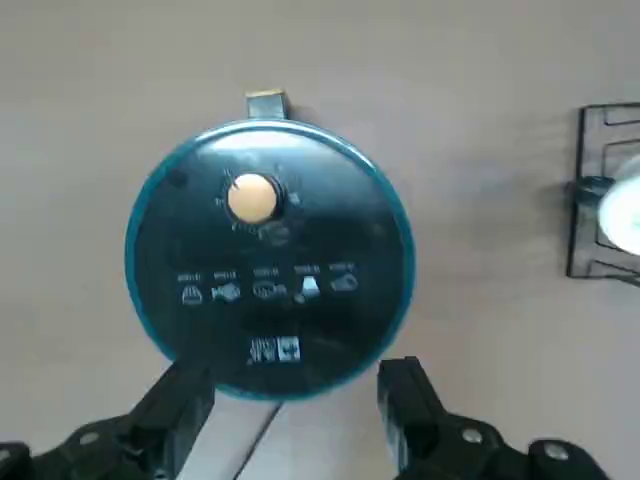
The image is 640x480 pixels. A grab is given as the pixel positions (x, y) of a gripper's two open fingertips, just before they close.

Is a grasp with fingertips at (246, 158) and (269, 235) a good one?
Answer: Yes

